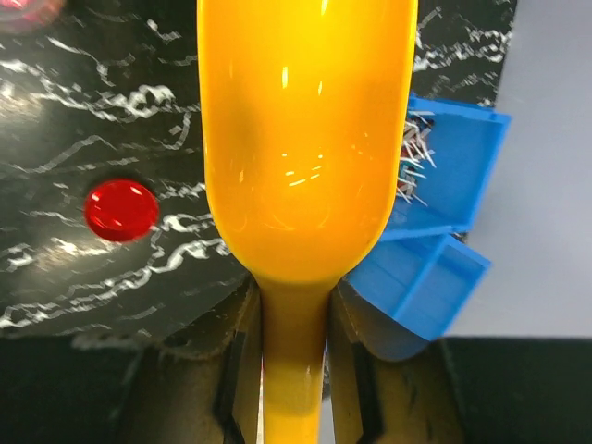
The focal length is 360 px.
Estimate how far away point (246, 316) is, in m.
0.098
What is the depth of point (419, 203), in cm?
52.4
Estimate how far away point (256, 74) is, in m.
0.098
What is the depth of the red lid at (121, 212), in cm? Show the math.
Physical size ≈ 6.3 cm
Opposite edges: (121, 179), (121, 241)
Size in pixels = 241 - 179 = 62 px
Depth = focal length × physical size / size in pixels = 360 × 6.3 / 62 = 36.6 cm
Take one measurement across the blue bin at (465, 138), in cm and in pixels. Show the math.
Physical size ≈ 15.4 cm
Opposite edges: (434, 234), (461, 104)
Size in pixels = √((461 - 434)² + (234 - 104)²) = 133 px
